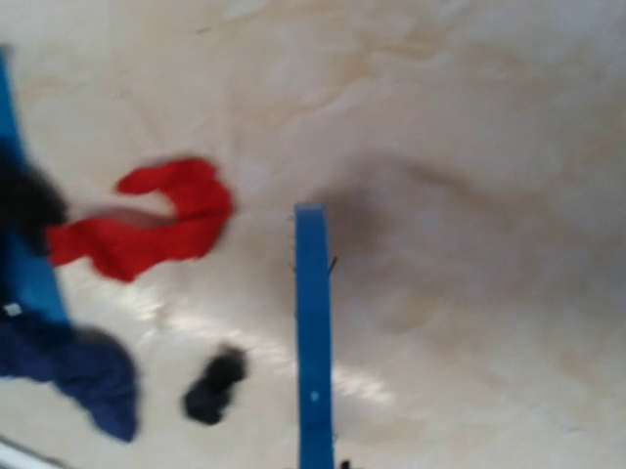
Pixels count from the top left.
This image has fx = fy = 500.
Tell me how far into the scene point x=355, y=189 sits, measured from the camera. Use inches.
7.3 inches
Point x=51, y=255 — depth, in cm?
18.3 centimeters
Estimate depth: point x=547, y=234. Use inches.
7.4 inches
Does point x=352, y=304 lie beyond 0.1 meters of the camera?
yes
